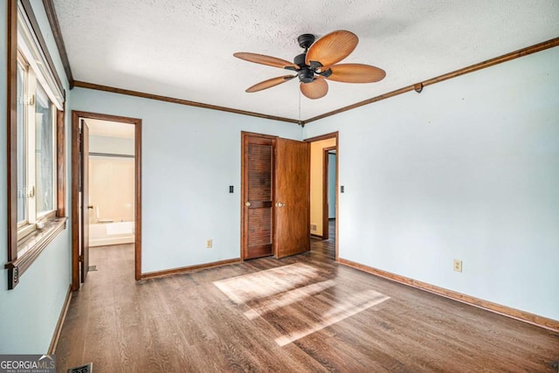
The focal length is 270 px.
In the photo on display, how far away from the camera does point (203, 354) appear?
1990 mm

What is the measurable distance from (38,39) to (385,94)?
346 centimetres

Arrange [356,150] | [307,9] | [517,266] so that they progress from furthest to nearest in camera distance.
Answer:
[356,150] → [517,266] → [307,9]

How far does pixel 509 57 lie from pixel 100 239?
6.73 metres

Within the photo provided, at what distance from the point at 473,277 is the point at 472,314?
0.39 meters

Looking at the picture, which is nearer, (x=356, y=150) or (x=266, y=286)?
(x=266, y=286)

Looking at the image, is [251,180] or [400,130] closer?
[400,130]

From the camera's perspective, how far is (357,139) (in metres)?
4.05

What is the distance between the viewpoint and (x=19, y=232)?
151 centimetres

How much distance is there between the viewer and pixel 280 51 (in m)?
2.49

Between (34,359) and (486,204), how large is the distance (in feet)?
11.5

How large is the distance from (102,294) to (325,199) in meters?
4.32

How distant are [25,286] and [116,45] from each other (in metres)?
2.03

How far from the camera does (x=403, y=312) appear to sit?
2619mm

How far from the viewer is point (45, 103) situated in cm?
229

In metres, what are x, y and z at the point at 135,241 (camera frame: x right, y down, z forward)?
(-1.85, 0.71, 3.51)

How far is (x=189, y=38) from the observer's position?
2.28m

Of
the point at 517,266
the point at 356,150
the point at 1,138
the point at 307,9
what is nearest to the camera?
the point at 1,138

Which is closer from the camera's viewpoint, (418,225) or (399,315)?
(399,315)

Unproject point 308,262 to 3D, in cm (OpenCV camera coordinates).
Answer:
(46, 120, 432)

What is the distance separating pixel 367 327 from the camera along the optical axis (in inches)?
92.4

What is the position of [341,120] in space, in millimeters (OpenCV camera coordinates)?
(977, -1054, 4336)

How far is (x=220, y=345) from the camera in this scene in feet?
6.88
